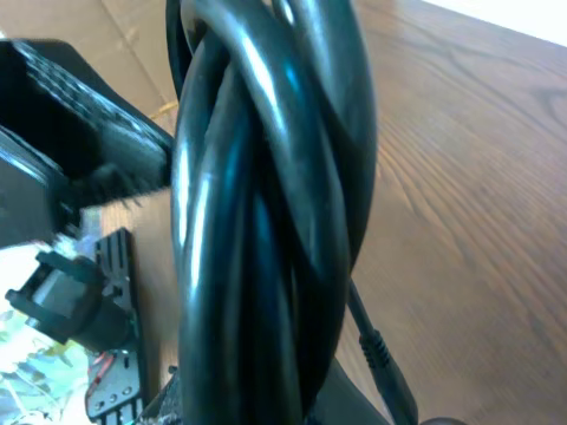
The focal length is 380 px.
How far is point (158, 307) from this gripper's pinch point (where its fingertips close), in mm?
476

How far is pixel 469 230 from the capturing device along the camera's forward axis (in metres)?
0.457

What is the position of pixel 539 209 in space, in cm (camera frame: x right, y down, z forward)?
(28.2, -0.3, 44.8)

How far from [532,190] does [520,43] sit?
0.322 meters

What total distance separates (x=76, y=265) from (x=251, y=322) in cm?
42.8

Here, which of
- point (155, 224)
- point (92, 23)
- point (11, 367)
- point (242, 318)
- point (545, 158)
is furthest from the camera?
point (11, 367)

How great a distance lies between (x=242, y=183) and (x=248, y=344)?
1.02 inches

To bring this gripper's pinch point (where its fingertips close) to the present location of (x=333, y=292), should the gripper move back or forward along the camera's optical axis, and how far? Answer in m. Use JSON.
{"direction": "back", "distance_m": 0.026}

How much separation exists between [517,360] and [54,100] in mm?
408

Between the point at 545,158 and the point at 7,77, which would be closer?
the point at 7,77

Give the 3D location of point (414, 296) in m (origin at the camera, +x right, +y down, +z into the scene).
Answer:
(0.139, 0.091, 0.426)

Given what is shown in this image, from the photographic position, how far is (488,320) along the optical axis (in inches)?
15.31

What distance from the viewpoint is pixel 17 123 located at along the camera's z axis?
5.35 inches

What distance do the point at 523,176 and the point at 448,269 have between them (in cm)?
15.9

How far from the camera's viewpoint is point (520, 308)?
387mm

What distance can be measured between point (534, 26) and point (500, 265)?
0.451m

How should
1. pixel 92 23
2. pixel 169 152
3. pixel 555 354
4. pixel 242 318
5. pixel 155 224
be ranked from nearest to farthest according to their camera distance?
pixel 242 318 → pixel 169 152 → pixel 555 354 → pixel 155 224 → pixel 92 23

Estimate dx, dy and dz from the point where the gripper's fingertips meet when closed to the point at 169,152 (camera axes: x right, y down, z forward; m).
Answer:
(-0.025, -0.052, 0.017)

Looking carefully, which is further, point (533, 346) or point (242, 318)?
point (533, 346)

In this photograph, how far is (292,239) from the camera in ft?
0.218

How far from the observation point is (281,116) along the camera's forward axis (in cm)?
6.2

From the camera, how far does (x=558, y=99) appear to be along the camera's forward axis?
54.4cm

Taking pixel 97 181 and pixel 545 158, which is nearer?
pixel 97 181

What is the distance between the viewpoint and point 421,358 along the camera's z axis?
15.13 inches

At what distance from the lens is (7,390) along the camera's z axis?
1.408 m

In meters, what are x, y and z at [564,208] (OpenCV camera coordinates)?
(0.302, -0.005, 0.440)

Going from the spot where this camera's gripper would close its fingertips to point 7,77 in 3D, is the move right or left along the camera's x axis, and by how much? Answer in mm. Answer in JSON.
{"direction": "left", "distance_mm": 89}
